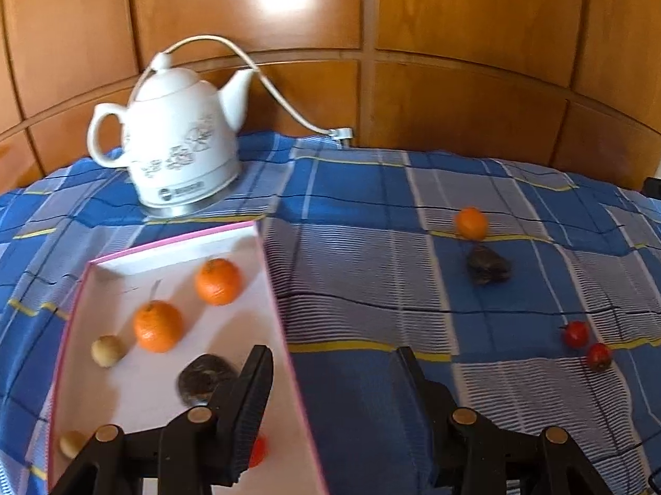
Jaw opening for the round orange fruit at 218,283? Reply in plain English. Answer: The round orange fruit at 218,283 measures 3.9 centimeters across.
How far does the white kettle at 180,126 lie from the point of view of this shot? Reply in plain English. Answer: Seen from the camera, the white kettle at 180,126 lies at a depth of 30.3 centimeters.
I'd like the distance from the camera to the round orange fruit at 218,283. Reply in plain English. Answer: In camera coordinates, the round orange fruit at 218,283 has a depth of 24.4 centimeters.
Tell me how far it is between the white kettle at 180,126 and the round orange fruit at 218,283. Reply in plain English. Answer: distance from the white kettle at 180,126 to the round orange fruit at 218,283 is roughly 19.6 centimeters
